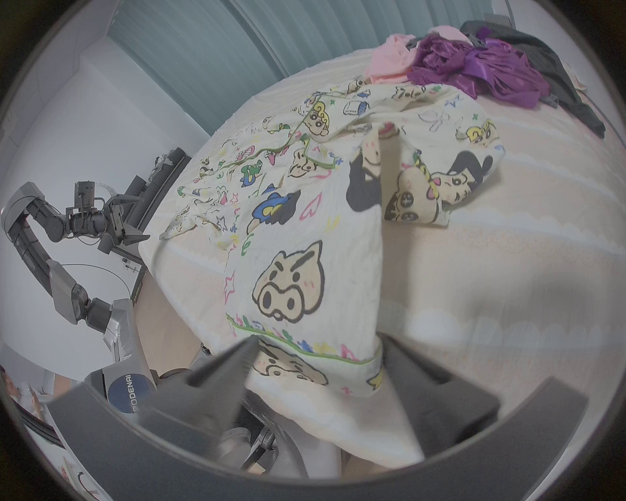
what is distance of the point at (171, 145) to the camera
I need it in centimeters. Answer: 165.2 centimeters
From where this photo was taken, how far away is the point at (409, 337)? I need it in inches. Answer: 3.1 inches
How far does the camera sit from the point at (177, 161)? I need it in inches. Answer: 66.6 inches
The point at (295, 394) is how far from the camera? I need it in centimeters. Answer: 8.7 centimeters
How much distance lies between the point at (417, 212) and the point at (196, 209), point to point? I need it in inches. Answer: 13.6 inches
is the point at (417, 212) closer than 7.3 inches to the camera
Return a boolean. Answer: True
